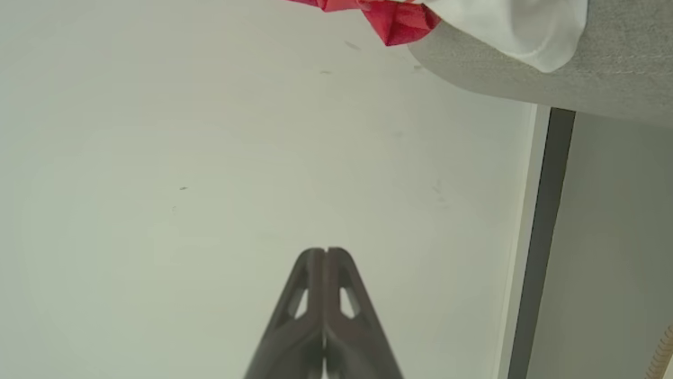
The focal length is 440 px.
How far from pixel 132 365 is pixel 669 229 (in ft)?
2.671

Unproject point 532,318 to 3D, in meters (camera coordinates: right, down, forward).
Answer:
(0.356, 0.232, 0.756)

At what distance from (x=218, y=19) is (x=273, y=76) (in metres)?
0.094

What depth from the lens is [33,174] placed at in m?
0.596

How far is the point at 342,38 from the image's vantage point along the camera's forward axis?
0.597 metres

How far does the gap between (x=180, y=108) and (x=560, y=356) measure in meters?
0.706

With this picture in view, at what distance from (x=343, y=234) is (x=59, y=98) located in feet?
1.392

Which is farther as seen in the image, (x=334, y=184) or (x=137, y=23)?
(x=334, y=184)

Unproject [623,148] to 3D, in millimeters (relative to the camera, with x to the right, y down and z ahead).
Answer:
(379, -55, 571)

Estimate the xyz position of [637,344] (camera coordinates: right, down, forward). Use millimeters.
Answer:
(400, 203, 538)

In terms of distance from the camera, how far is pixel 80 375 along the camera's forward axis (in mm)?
696

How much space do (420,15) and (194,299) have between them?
562mm

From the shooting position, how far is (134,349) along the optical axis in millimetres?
697

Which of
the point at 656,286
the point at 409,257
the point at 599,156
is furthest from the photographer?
the point at 409,257

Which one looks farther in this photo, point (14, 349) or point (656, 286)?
point (14, 349)

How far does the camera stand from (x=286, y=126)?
0.622 metres

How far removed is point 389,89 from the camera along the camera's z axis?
62.3cm

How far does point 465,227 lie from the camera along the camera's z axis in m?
0.698

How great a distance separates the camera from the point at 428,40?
1.249 feet

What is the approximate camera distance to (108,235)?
63.6cm

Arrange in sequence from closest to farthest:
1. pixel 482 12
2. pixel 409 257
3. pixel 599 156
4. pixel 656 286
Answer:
pixel 482 12, pixel 656 286, pixel 599 156, pixel 409 257

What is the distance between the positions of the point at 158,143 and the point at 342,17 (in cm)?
29.6
